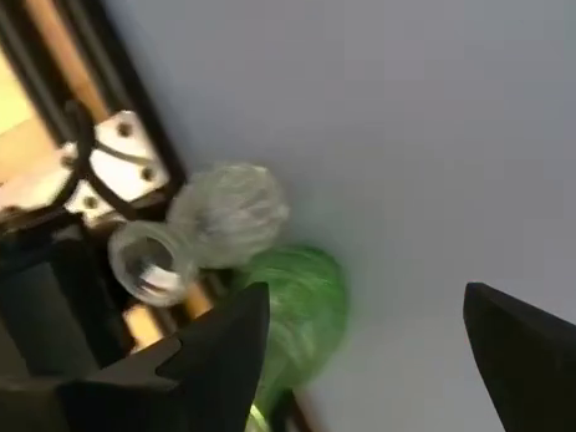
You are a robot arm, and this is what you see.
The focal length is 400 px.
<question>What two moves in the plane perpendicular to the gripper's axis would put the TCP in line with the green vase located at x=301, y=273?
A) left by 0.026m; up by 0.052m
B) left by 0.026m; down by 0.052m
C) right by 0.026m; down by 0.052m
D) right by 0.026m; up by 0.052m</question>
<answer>B)</answer>
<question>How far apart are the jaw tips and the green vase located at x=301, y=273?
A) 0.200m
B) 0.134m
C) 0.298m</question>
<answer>B)</answer>
